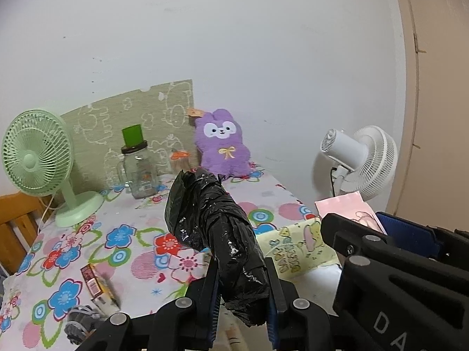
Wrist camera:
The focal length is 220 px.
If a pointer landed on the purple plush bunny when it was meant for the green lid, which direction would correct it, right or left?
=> Left.
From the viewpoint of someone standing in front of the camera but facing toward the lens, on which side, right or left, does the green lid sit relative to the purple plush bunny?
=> Right.
